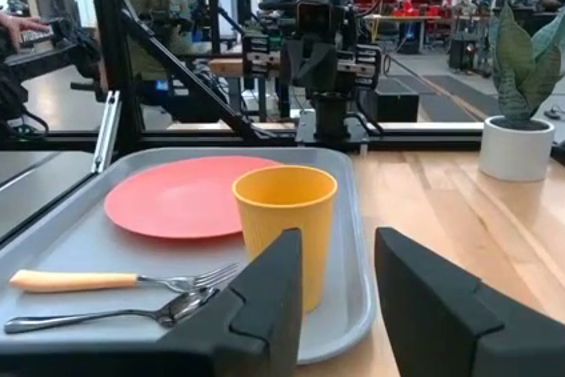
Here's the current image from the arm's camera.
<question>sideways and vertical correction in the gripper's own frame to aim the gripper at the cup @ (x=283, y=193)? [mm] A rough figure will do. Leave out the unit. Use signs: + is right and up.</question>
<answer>(-30, -88)</answer>
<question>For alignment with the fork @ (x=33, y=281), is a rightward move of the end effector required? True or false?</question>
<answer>False.</answer>
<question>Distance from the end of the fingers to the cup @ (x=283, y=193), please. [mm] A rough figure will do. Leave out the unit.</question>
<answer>265</answer>
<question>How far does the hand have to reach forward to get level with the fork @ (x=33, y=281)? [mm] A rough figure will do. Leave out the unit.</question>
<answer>227</answer>
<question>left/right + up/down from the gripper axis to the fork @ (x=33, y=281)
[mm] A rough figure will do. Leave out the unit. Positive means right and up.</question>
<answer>(-251, -164)</answer>
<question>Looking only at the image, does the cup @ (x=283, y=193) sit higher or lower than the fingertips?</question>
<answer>Higher.</answer>
